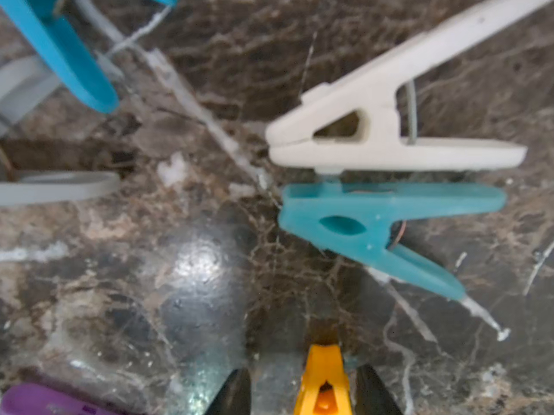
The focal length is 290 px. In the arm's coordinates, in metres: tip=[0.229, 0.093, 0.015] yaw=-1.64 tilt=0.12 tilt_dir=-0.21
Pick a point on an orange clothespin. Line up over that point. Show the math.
Orange clothespin: pixel (321, 405)
Spot straight below the gripper: (302, 384)
Offset right in the image ≈ 0.006 m
Offset up in the image ≈ -0.006 m
Image right, in the arm's axes = (cos(yaw), sin(yaw)) = (cos(-1.64), sin(-1.64)) = (-0.069, -0.998)
Image up, in the arm's axes = (-sin(yaw), cos(yaw)) = (0.998, -0.069)
Move = offset right × image right + offset up × image up = 0.006 × (-0.069, -0.998) + (-0.006) × (0.998, -0.069) = (-0.006, -0.006) m
Target = tip + move = (0.229, 0.093) + (-0.006, -0.006) = (0.223, 0.087) m
Length of the move = √((-0.006)² + (-0.006)²) = 0.008 m
Lined up before moving (within 0.02 m)? 0.008 < 0.02, so yes
